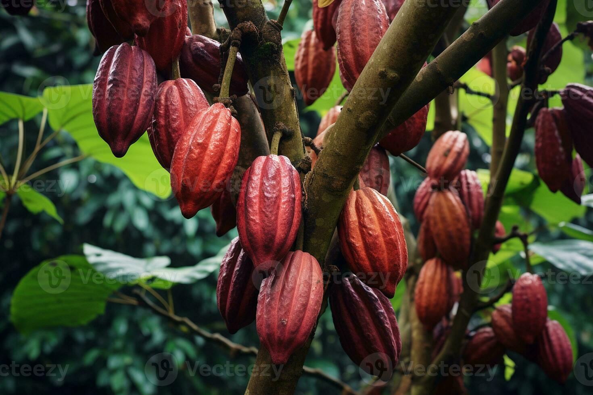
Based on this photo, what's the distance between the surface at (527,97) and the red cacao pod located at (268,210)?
642 mm
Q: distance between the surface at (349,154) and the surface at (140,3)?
352 mm
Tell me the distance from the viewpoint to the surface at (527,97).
1400 mm
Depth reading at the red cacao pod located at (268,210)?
1015 mm
